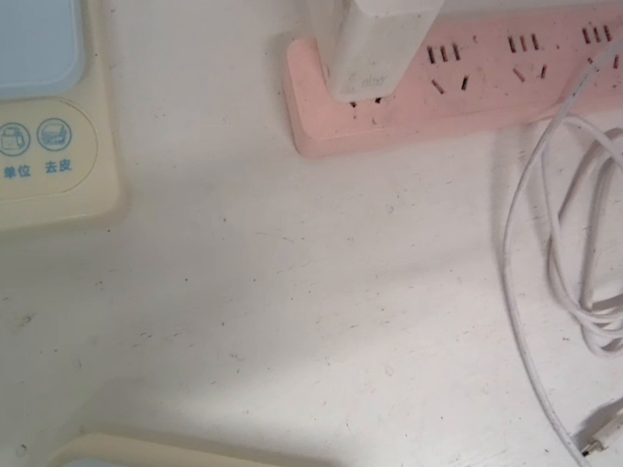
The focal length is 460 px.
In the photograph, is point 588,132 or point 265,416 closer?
point 265,416

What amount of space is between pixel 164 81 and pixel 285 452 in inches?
6.52

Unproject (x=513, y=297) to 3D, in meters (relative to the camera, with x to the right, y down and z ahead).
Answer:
(0.100, 0.030, 0.221)

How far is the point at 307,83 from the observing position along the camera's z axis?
7.84 inches

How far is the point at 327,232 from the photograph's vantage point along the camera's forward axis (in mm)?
216

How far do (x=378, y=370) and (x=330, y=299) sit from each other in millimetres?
38

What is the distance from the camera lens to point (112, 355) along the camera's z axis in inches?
7.51

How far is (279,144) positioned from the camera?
0.723 feet

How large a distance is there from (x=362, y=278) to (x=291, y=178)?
0.182 feet

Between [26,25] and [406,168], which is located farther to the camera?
[406,168]

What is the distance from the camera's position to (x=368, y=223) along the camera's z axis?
0.219 m

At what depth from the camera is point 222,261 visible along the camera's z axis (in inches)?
8.09

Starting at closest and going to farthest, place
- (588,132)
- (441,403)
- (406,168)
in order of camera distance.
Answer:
(441,403) < (406,168) < (588,132)

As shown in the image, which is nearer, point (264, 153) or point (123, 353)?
point (123, 353)

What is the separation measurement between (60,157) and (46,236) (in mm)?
34

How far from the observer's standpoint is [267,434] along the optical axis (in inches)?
7.63

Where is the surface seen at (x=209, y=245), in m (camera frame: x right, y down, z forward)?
(-0.045, 0.005, 0.206)

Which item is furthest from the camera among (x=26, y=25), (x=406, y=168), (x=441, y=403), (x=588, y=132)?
(x=588, y=132)

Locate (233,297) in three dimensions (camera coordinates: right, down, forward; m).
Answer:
(-0.034, 0.027, 0.203)

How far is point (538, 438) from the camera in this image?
212 mm

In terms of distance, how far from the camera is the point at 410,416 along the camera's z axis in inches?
8.06

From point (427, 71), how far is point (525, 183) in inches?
2.95

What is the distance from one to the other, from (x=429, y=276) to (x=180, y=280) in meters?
0.115
